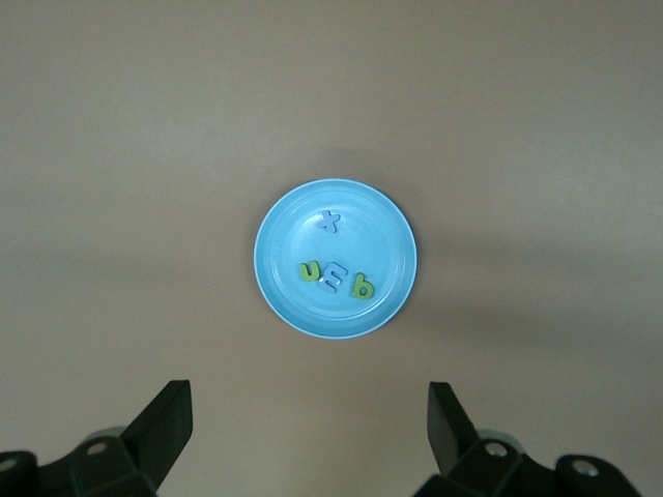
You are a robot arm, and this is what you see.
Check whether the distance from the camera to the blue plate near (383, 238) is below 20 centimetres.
No
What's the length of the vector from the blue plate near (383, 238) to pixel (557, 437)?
It comes to 35.9 centimetres.
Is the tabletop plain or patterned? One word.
Plain
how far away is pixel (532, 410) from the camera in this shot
Around 53.1 centimetres.
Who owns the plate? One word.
Unknown
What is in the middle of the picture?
A blue plate with letters on it
